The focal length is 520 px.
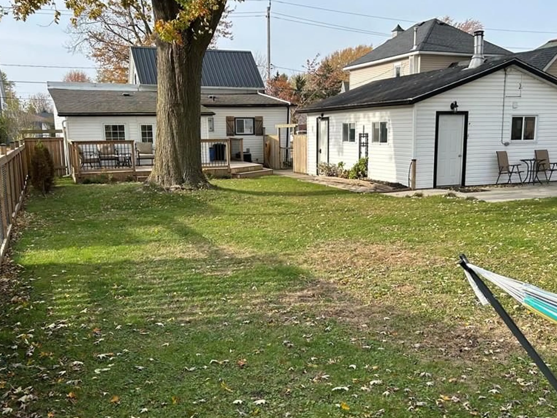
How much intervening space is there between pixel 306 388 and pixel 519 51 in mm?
47425

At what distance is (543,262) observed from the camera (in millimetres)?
6572

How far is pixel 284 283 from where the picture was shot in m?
5.98

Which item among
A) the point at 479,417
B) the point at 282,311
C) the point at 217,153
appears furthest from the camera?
the point at 217,153

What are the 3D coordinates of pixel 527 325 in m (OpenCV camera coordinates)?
(2.19, 1.03, 4.58)

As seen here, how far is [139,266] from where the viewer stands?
6.75 metres

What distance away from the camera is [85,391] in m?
3.49

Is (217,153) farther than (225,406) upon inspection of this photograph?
Yes

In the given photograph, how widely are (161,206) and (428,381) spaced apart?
9376 mm

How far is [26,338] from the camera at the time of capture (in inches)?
172

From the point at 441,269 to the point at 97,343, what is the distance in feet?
13.4

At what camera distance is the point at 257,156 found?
85.1 ft

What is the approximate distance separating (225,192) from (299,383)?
1105 centimetres

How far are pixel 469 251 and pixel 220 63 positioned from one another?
25743mm

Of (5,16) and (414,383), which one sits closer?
(414,383)

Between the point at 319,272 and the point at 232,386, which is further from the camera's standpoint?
the point at 319,272

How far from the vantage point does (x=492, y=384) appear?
11.7ft

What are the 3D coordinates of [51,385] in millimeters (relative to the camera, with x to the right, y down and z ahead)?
(-1566, 1214, 3561)

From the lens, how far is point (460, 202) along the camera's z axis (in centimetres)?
1215

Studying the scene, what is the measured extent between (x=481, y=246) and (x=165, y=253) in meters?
4.56

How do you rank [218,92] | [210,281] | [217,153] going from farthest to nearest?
[218,92], [217,153], [210,281]

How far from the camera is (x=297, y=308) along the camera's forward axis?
516cm

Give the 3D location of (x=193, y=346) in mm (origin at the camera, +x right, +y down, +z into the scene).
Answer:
(-693, 1125, 4248)
